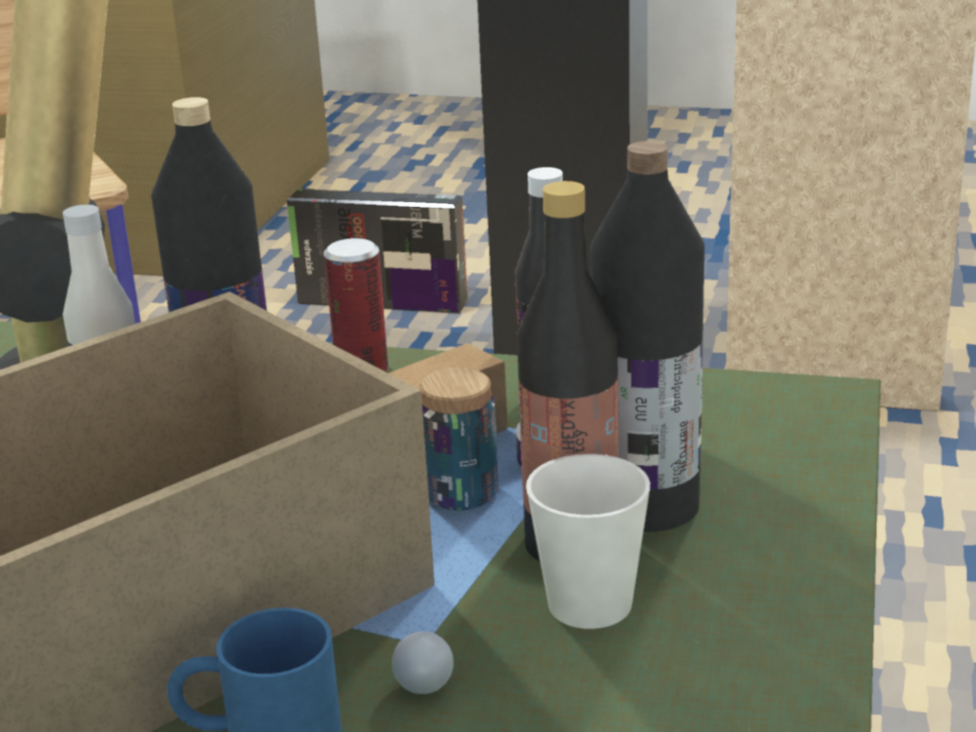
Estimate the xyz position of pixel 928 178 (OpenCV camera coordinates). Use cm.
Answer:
(71.6, -30.4, 246.9)

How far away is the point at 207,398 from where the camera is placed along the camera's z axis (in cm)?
129.0

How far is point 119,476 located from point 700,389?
1.578 ft

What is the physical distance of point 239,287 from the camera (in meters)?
1.34

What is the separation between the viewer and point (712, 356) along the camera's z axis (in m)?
2.88

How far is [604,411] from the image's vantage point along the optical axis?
1.14m

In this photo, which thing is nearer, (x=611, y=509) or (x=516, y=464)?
(x=611, y=509)

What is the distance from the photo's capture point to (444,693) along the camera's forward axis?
1.06 meters

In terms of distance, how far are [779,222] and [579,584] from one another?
5.170ft

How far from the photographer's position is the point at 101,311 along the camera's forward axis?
4.321ft

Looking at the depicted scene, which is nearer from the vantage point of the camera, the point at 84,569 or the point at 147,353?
the point at 84,569

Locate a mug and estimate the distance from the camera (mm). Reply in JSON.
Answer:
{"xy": [268, 695], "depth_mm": 958}

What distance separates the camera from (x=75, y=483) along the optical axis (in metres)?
1.23

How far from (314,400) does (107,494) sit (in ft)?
0.65

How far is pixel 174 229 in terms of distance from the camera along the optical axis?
1306 mm

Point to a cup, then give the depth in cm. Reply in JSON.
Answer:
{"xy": [589, 544], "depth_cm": 107.6}

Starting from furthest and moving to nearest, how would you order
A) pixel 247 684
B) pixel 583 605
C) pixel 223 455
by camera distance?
pixel 223 455 → pixel 583 605 → pixel 247 684

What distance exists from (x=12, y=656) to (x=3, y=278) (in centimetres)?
54.4

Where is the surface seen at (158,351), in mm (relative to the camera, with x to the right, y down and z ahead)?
(-269, -12, 1243)
